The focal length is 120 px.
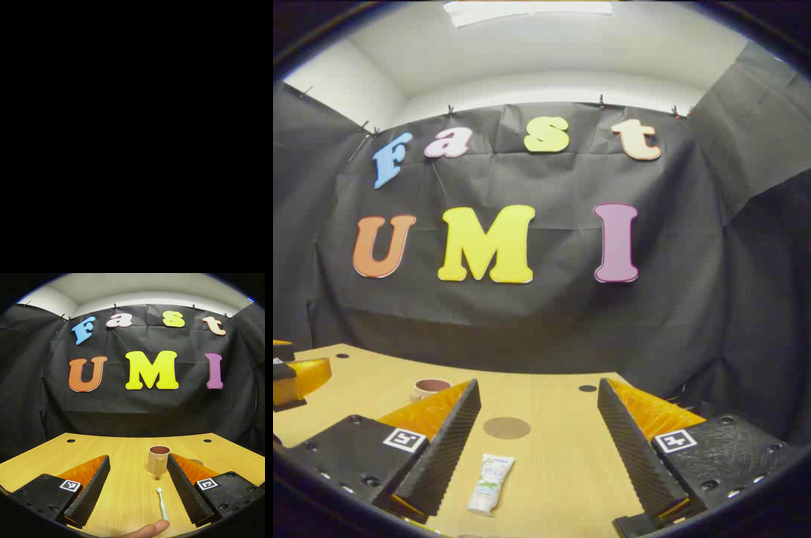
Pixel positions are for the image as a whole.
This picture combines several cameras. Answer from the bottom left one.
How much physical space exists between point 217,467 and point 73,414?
0.846 meters

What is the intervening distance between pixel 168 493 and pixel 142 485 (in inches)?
3.19

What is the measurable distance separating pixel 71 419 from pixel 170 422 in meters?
0.660

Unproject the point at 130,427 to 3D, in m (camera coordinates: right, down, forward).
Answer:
(-0.016, 0.154, 0.718)

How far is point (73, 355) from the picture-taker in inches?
28.38

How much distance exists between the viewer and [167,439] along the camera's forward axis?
0.623m

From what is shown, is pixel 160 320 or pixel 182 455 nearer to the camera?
pixel 182 455

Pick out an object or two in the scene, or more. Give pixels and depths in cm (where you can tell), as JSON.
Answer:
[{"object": "beige cup", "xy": [158, 459], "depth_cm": 27.9}, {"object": "wooden desktop", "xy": [126, 479], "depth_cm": 29.6}, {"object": "pale toothbrush", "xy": [162, 504]}, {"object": "round brown coaster", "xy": [197, 461]}]

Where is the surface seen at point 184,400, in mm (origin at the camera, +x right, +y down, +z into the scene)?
(319, -33, 671)

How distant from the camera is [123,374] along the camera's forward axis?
2.343 ft

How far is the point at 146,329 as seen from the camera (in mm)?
694

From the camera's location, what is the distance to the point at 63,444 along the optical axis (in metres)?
0.508

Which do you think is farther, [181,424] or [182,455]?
[181,424]

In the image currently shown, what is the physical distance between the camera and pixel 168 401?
2.236 ft

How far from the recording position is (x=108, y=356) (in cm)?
72.2

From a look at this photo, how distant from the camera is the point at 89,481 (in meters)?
0.077

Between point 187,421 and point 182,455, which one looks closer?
point 182,455

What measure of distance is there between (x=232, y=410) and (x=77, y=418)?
108.8cm
